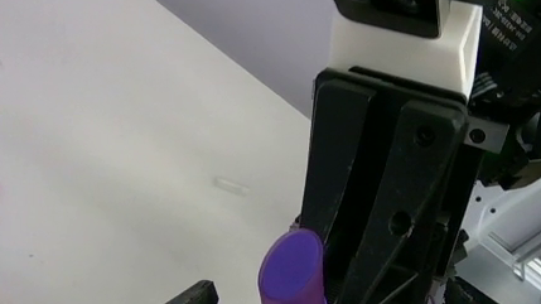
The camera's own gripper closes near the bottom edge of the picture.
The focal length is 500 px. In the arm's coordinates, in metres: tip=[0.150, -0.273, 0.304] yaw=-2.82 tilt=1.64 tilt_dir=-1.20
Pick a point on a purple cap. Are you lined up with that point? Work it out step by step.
Purple cap: at (290, 276)
Spot straight below the gripper: (327, 289)
Error right in the image ≈ -0.016 m
Error up in the image ≈ -0.007 m (as if seen from straight overhead; perspective puts the point's pixel above the landing spot)
Image right, in the arm's axes = (cos(yaw), sin(yaw)) = (cos(-2.82), sin(-2.82)) = (-0.949, -0.316)
Image up, in the arm's axes = (-sin(yaw), cos(yaw)) = (0.316, -0.949)
Move = error right * image right + error up * image up = -0.016 * (-0.949, -0.316) + (-0.007) * (0.316, -0.949) = (0.013, 0.012) m
New position = tip + move = (0.150, -0.273) + (0.013, 0.012) = (0.163, -0.261) m
Distance to move = sqrt(0.013^2 + 0.012^2) = 0.018 m
Lined up (within 0.02 m)? 0.018 < 0.02, so yes
